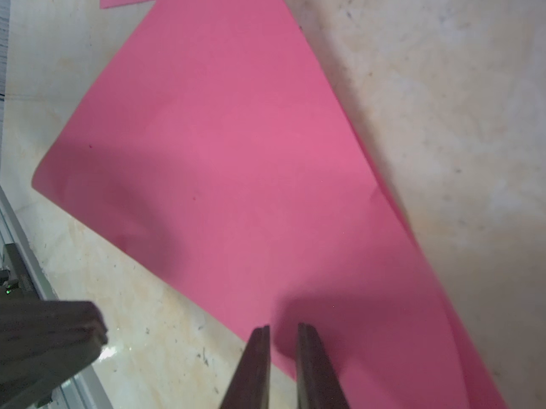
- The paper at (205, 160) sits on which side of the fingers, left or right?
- Left, no doubt.
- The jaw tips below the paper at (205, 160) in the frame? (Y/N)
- Y.
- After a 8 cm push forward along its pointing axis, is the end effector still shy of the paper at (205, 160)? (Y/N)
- N
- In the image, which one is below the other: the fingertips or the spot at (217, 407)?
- The spot at (217, 407) appears below the fingertips in the image.
